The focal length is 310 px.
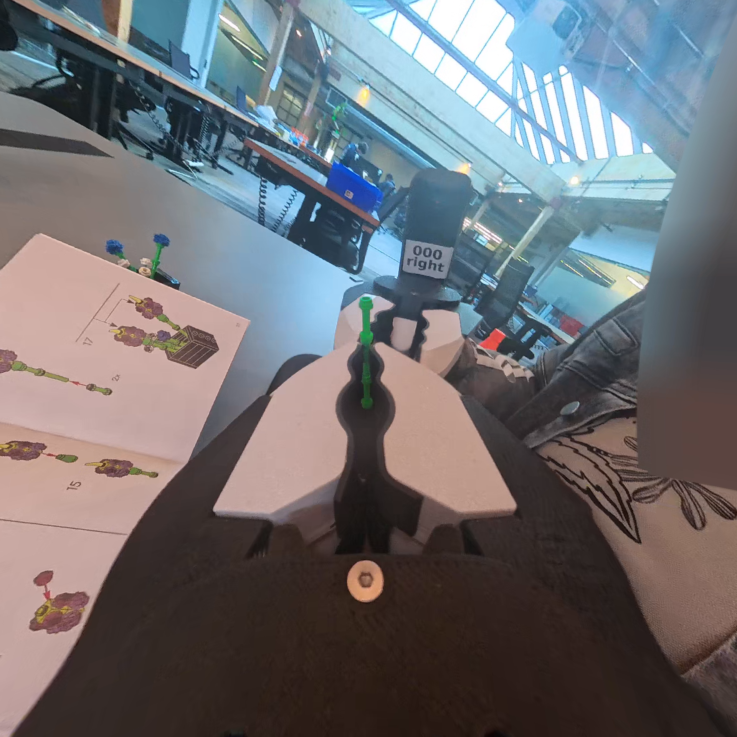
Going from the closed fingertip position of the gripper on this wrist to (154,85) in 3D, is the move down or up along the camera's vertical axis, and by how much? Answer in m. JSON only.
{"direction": "up", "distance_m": 2.218}

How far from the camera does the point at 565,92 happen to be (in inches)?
186.80

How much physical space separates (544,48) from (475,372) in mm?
4069

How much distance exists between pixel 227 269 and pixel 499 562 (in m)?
0.45

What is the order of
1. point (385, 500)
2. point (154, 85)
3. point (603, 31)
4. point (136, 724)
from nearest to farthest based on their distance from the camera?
point (136, 724), point (385, 500), point (154, 85), point (603, 31)

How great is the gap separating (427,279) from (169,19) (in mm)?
7006

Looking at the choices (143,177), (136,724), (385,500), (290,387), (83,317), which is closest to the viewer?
(136,724)

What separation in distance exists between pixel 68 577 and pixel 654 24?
497.7 cm

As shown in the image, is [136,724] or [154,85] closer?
[136,724]

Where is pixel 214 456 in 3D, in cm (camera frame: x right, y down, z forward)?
(-3.8, 2.2, 7.6)

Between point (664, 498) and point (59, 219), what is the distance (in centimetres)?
51.7

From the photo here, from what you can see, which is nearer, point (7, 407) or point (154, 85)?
point (7, 407)

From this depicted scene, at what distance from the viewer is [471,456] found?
0.07m

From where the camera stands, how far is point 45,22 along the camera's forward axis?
153.8cm

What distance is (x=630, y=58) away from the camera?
295.7 cm

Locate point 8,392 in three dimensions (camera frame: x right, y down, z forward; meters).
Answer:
(-0.175, 0.012, 0.150)

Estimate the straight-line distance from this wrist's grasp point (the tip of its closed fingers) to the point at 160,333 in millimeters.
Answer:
132

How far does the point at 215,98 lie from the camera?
336.2 cm

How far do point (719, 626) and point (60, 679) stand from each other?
22.7 cm

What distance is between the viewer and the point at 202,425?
7.20 inches

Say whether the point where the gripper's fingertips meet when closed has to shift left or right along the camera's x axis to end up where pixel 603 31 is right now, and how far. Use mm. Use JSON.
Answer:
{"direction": "right", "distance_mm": 2235}

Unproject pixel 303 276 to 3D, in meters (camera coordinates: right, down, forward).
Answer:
(-0.116, -0.163, 0.549)

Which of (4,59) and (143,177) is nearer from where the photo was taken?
(143,177)

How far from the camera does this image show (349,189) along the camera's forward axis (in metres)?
1.63

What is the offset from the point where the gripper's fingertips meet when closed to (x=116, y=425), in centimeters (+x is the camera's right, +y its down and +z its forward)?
(-13.4, 4.0, 2.2)

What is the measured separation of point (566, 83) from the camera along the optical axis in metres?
4.64

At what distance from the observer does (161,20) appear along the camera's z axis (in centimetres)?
427.4
